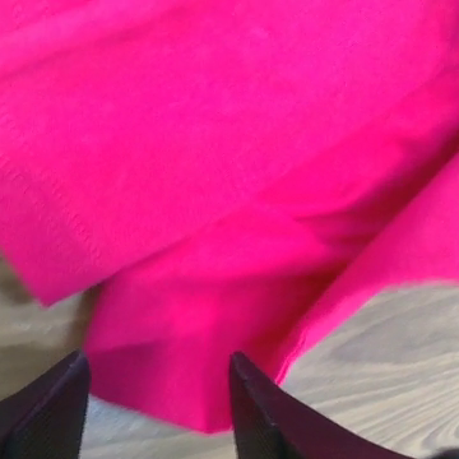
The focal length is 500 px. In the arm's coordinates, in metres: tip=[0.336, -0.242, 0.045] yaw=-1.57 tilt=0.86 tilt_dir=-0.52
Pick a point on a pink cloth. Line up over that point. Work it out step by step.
Pink cloth: at (251, 161)
Spot straight below the gripper: (133, 352)
Offset right in the image ≈ 0.034 m
Offset up in the image ≈ 0.060 m
Image right, in the arm's axes = (cos(yaw), sin(yaw)) = (cos(-1.57), sin(-1.57)) = (0.001, -1.000)
Image up, in the arm's axes = (-sin(yaw), cos(yaw)) = (1.000, 0.001)
Move = offset right * image right + offset up * image up = 0.034 * (0.001, -1.000) + 0.060 * (1.000, 0.001) = (0.060, -0.034) m
New position = tip + move = (0.336, -0.242) + (0.060, -0.034) = (0.396, -0.276) m
Length of the move = sqrt(0.060^2 + (-0.034)^2) = 0.069 m
Lined up already (within 0.02 m)? 0.069 >= 0.02, so no
